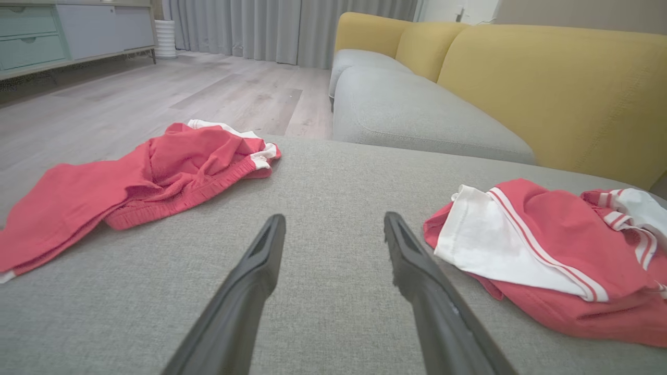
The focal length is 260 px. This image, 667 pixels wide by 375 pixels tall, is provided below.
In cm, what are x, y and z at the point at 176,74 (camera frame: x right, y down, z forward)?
(-139.0, -110.1, 221.7)

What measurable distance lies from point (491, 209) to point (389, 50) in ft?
9.246

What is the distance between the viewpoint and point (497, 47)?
3.434 ft

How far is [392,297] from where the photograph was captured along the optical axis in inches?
8.24

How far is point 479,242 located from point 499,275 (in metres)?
0.036

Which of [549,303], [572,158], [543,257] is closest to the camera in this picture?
[549,303]

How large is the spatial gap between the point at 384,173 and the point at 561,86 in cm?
74.8

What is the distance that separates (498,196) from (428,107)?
0.618m

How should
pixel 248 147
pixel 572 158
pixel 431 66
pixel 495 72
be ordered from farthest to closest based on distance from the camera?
pixel 431 66 → pixel 495 72 → pixel 572 158 → pixel 248 147

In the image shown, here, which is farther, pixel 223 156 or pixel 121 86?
pixel 121 86

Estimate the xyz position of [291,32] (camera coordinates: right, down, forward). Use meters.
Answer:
(-0.552, -2.191, 3.304)

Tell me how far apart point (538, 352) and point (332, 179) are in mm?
263

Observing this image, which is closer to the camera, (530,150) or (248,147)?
(248,147)

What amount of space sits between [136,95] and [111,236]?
6.378 feet

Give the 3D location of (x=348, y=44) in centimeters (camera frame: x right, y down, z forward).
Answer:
(16.4, -161.3, 263.1)

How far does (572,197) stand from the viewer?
26.2 cm

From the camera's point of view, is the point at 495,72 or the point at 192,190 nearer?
the point at 192,190

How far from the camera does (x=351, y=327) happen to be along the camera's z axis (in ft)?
0.615

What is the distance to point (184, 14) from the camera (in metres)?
3.158

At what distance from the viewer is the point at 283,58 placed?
3474 millimetres

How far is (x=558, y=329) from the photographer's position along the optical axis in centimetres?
19.6

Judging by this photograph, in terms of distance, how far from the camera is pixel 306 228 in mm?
259

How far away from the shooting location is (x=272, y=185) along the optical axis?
312mm
